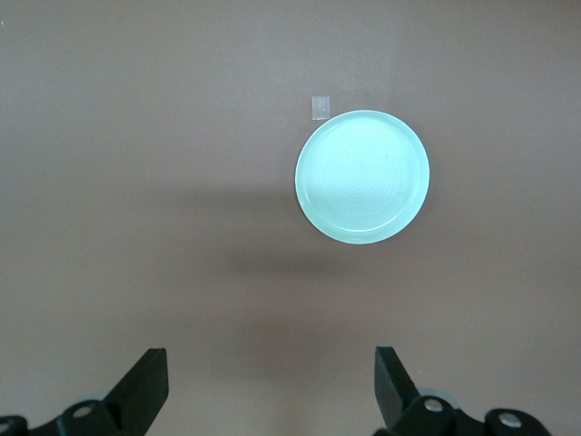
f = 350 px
Does the plate measure less than 40 cm from side to side?
a: Yes
b: No
Answer:
a
Let me know the depth of the plate.
a: 49.6 cm
b: 27.5 cm
Answer:
a
